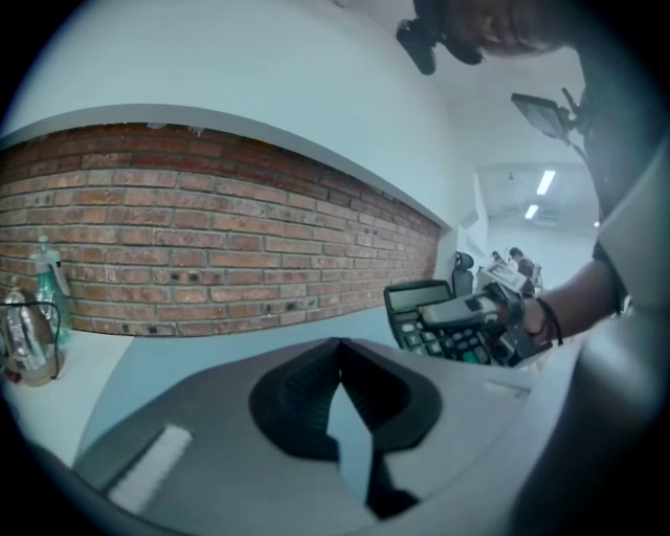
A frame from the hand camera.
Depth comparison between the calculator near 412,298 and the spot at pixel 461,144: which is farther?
The spot at pixel 461,144.
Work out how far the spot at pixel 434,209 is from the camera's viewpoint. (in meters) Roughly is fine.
I'd say 1.00 m.
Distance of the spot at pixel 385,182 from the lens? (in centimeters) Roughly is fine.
It's roughly 66 cm from the lens.
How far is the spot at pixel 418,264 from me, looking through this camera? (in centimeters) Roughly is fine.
Looks like 123 cm.
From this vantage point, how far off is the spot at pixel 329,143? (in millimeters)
It's 449 mm away.
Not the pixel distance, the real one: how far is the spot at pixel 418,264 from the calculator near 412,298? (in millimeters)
About 1166 mm.
